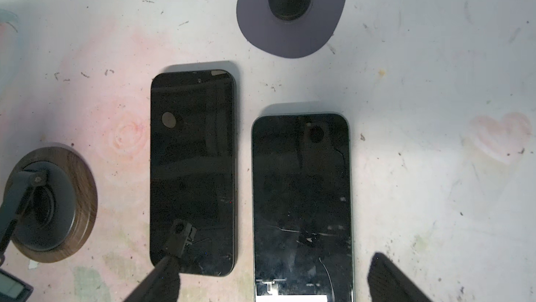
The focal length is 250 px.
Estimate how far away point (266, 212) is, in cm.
18.6
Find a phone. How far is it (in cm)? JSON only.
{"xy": [301, 191], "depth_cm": 18.2}
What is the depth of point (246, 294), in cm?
19.1
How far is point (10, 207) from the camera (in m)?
0.195
